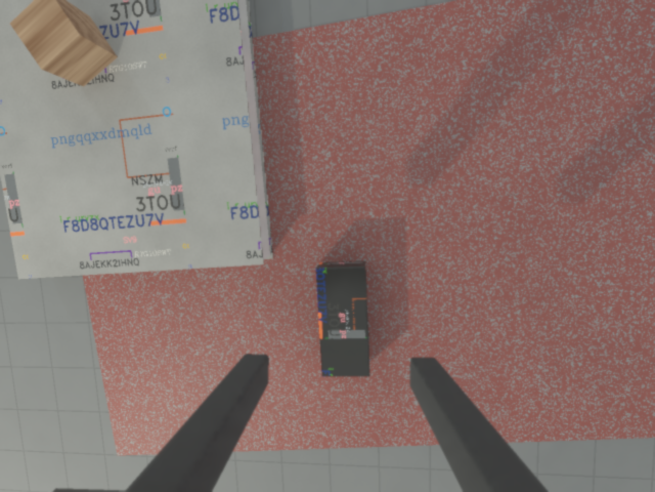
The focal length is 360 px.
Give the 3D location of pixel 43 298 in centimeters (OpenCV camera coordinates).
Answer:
(-19.6, 3.6, 24.6)

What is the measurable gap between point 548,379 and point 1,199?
37.1cm

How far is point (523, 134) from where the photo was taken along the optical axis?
199mm

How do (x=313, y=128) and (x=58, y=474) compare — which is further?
(x=58, y=474)

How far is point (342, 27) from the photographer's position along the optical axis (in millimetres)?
203

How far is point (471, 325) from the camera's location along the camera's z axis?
21.5cm

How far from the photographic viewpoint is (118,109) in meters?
0.201

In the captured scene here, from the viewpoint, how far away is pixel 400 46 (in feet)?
0.658

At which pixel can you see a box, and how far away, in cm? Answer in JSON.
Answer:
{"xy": [343, 319], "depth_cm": 20.2}

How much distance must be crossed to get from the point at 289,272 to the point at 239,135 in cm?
8.5

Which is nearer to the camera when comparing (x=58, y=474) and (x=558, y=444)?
(x=558, y=444)

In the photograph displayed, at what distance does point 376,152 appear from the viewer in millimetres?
209

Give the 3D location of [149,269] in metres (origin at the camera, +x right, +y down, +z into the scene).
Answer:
(-0.105, 0.014, 0.210)

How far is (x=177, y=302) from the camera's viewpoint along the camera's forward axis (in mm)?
234

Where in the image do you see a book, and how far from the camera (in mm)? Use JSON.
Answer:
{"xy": [137, 145], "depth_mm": 202}

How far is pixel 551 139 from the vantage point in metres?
0.198

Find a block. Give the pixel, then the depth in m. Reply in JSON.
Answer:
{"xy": [63, 40], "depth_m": 0.172}

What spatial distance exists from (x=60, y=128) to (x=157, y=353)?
149 millimetres

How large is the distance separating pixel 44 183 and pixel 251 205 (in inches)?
4.99

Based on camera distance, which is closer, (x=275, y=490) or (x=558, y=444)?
(x=558, y=444)
